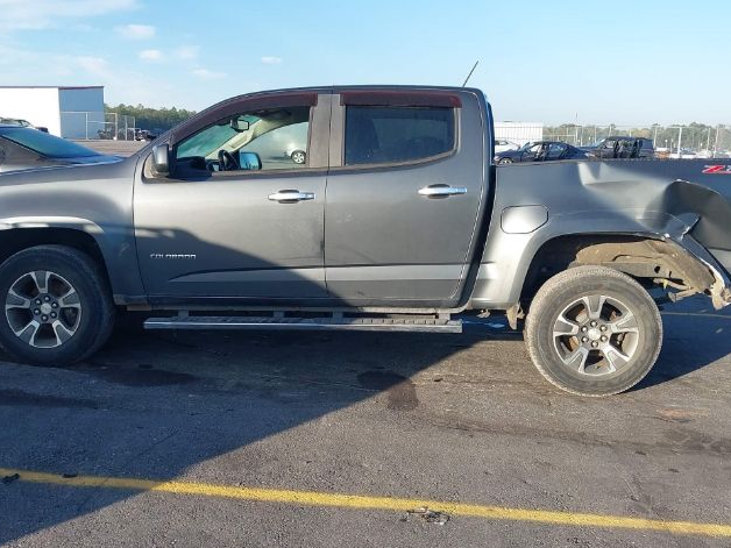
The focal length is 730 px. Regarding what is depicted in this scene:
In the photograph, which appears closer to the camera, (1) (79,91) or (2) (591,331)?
(2) (591,331)

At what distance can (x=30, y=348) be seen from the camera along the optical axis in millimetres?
5357

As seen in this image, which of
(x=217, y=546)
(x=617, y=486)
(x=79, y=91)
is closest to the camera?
(x=217, y=546)

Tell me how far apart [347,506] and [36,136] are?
8718mm

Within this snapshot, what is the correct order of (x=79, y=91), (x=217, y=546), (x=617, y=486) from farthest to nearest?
1. (x=79, y=91)
2. (x=617, y=486)
3. (x=217, y=546)

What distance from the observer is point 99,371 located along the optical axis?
5.33 m

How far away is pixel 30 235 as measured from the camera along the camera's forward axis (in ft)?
17.8

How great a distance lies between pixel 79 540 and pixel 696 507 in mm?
2897

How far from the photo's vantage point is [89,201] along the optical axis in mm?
5234

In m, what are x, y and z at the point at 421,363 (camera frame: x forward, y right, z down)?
(5.66, 0.44, 0.69)

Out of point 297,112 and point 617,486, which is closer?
point 617,486

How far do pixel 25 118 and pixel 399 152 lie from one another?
58.3 meters

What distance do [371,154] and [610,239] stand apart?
1.78m

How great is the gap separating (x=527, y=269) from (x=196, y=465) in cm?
257

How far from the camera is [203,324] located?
17.2 feet

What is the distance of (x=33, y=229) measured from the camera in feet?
17.5

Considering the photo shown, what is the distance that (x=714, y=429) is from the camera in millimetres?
4540

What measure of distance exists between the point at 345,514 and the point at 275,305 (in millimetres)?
2155

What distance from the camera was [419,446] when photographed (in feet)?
13.7

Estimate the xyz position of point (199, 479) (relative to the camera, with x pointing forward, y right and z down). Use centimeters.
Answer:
(374, -85, 106)

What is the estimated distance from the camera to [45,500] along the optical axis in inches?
138

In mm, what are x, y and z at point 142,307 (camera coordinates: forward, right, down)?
(5411, -1651, 250)
